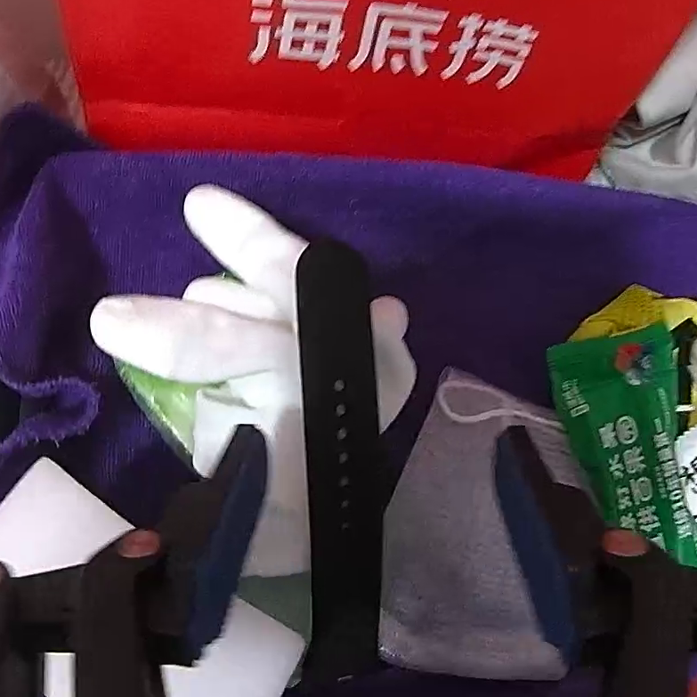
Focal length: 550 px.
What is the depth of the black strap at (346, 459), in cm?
14.3
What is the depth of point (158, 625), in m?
0.063
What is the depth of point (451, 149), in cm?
21.5
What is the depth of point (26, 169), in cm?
17.1
